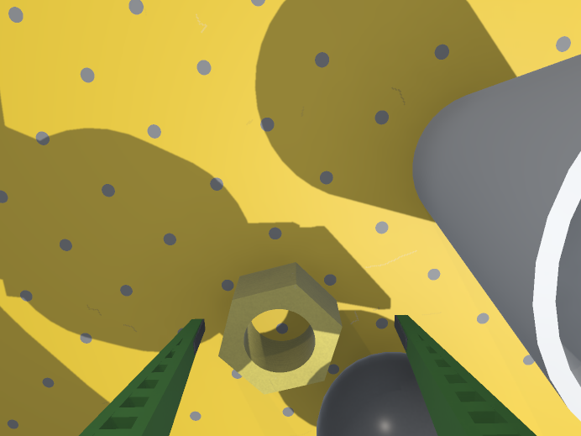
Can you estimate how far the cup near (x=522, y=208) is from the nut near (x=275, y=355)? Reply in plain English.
In the real scene, the nut near (x=275, y=355) and the cup near (x=522, y=208) are separated by 4.6 inches, point to point.
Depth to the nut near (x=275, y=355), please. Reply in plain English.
The distance from the camera to the nut near (x=275, y=355) comes out to 6.1 inches.
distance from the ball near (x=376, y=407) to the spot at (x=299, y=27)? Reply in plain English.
Measured in 3D, the distance from the ball near (x=376, y=407) to the spot at (x=299, y=27) is 4.8 inches.
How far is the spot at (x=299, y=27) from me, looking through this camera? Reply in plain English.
The range from the camera to the spot at (x=299, y=27) is 5.3 inches.
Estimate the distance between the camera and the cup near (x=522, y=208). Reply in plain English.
The distance from the camera to the cup near (x=522, y=208) comes out to 2.3 inches.
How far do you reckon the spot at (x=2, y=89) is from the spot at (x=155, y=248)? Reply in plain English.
The distance separating the spot at (x=2, y=89) and the spot at (x=155, y=248) is roughly 2.9 inches.
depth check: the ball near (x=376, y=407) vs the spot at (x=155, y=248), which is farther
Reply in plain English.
Measured from the camera, the farther of the ball near (x=376, y=407) and the spot at (x=155, y=248) is the spot at (x=155, y=248).
